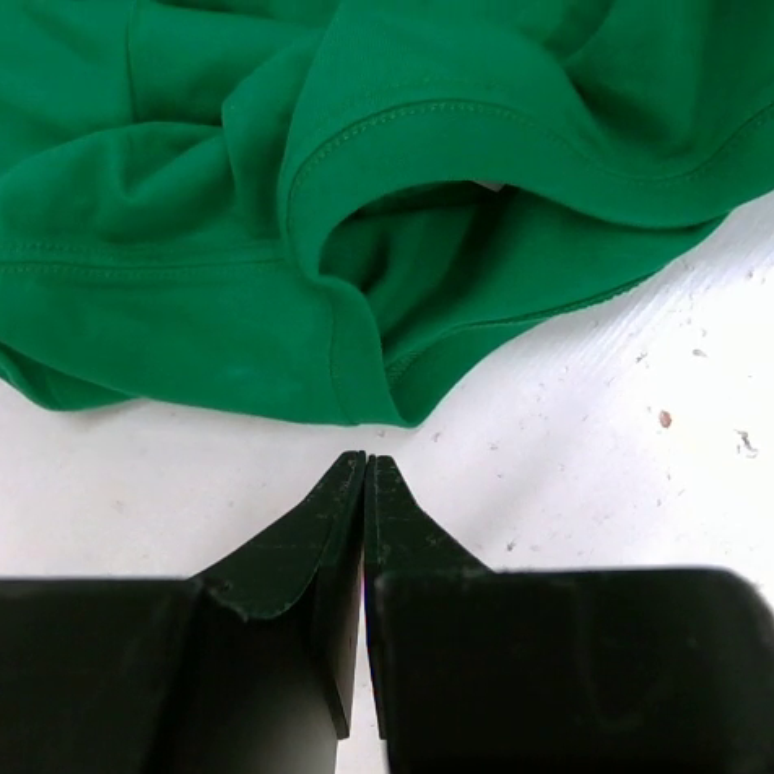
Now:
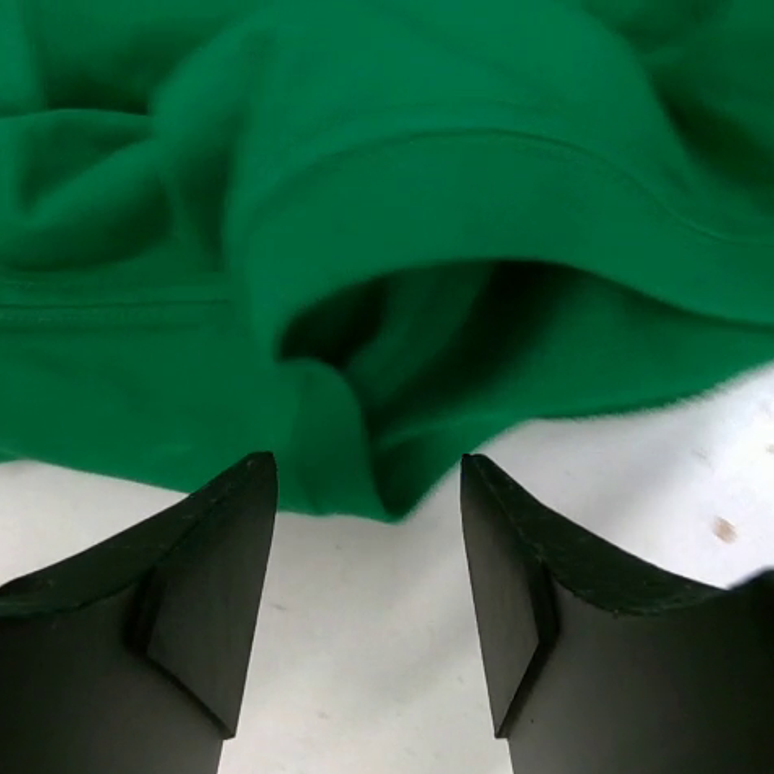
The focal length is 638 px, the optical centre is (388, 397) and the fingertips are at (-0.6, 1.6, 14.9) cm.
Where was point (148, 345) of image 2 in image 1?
[210, 294]
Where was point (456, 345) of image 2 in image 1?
[443, 276]
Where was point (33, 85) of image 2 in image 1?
[126, 108]
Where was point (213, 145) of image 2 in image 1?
[270, 129]
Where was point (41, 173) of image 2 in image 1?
[135, 167]
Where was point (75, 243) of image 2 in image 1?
[159, 216]
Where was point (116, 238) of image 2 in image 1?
[184, 215]
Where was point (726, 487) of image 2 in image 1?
[661, 382]
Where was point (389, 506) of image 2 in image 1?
[405, 415]
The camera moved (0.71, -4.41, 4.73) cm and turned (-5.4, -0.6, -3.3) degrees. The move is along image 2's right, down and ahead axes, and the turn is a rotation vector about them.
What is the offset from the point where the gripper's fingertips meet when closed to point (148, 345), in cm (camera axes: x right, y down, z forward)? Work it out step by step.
Same point in image 1: (210, 294)
Lens distortion: small
Corrected for the turn = (210, 294) rotated by (5.4, 0.6, 3.3) degrees = (222, 221)
Disparity in y = 221 - 345 = -124 px
Pixels from centre = 221 - 397 = -176 px
Depth = (focal length * move down - pixels from centre * move ahead) / disparity = (638 * (-4.41) - (-176) * 4.73) / (-124) = (-2813.58 - (-832.48)) / (-124) = -1981.1 / (-124) = 16.0 cm
Right of the camera = (x - centre x) * depth / focal length = (148 - 388) * 16.0 / 638 = -6.0 cm
Down from the camera = (y - centre y) * depth / focal length = (345 - 397) * 16.0 / 638 = -1.3 cm
From the fingertips = (right, down, depth) - fingertips = (-6.0, -1.3, 16.0) - (-0.6, 1.6, 14.9) = (-5.4, -2.9, 1.1) cm
Is that point where the fingertips would close? no
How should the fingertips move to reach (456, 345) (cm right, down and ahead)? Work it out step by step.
Same point in image 1: (443, 276)
Lens distortion: small
Corrected for the turn = (443, 276) rotated by (5.4, 0.6, 3.3) degrees = (460, 216)
Disparity in y = 216 - 345 = -129 px
Pixels from centre = 216 - 397 = -181 px
Depth = (focal length * move down - pixels from centre * move ahead) / disparity = (638 * (-4.41) - (-181) * 4.73) / (-129) = (-2813.58 - (-856.13)) / (-129) = -1957.45 / (-129) = 15.2 cm
Right of the camera = (x - centre x) * depth / focal length = (456 - 388) * 15.2 / 638 = 1.6 cm
Down from the camera = (y - centre y) * depth / focal length = (345 - 397) * 15.2 / 638 = -1.2 cm
From the fingertips = (right, down, depth) - fingertips = (1.6, -1.2, 15.2) - (-0.6, 1.6, 14.9) = (2.2, -2.8, 0.3) cm
Is that point where the fingertips would close? no
